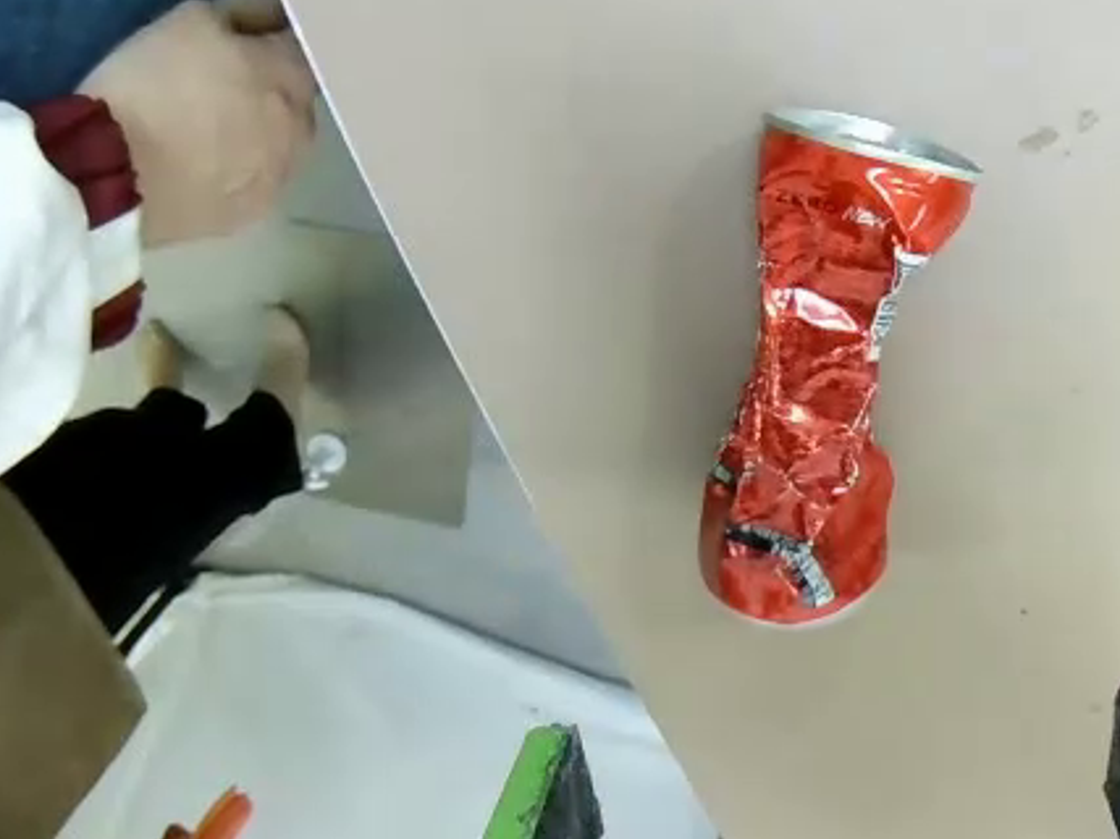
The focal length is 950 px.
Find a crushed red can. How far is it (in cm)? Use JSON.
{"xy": [859, 203], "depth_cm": 18.9}
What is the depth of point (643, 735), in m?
1.31
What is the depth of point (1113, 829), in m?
0.33
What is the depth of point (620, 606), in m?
0.30
